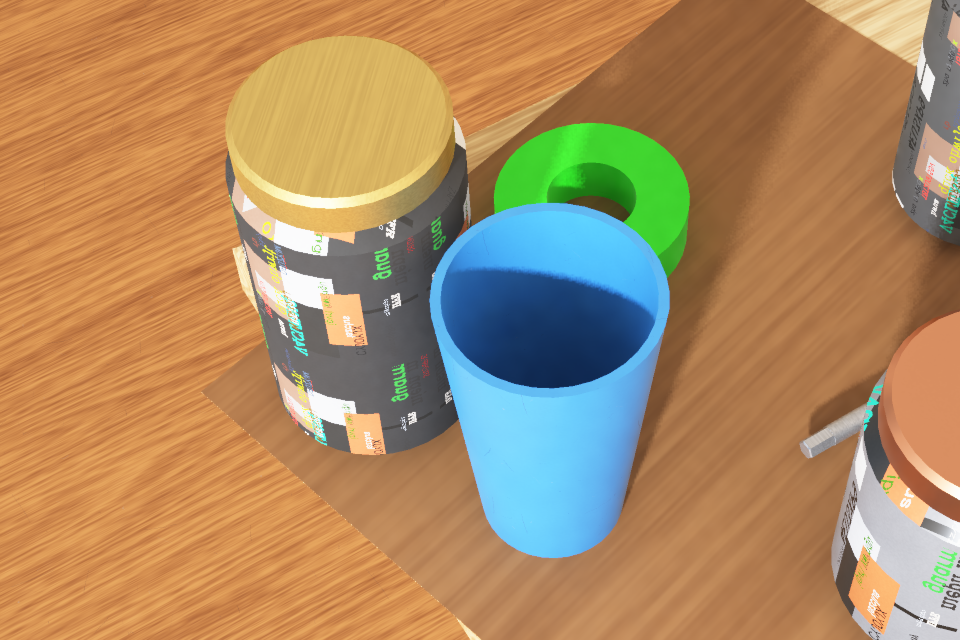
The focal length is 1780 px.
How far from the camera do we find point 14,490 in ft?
5.134

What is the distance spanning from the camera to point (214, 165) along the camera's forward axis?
1.770 m

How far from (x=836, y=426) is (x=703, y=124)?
14.7 cm

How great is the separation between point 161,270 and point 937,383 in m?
1.286

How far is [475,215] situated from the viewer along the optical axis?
2.154ft

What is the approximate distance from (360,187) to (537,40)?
1.385 metres

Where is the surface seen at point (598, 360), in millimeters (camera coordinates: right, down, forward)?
(37, 13, 557)

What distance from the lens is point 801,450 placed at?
586mm

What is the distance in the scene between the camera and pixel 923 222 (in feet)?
2.081

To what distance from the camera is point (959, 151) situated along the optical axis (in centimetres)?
59.6

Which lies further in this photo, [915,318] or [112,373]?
[112,373]

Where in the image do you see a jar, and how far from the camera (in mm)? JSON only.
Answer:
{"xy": [350, 234], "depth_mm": 502}

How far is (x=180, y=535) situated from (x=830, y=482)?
1025mm

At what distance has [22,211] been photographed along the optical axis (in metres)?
1.746

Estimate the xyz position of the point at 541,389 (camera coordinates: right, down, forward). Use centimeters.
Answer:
(1.7, 1.9, 47.9)

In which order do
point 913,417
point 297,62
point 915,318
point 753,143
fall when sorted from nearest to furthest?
point 913,417, point 297,62, point 915,318, point 753,143

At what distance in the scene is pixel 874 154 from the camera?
2.182 feet

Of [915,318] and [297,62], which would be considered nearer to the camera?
[297,62]
